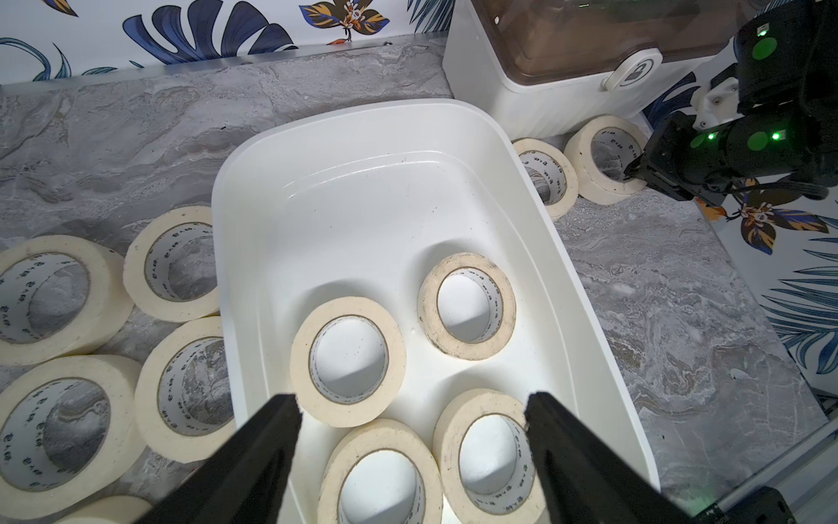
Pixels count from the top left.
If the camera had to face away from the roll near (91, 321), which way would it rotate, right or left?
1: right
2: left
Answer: 1: right
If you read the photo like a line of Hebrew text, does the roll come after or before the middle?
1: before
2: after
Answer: 2: after
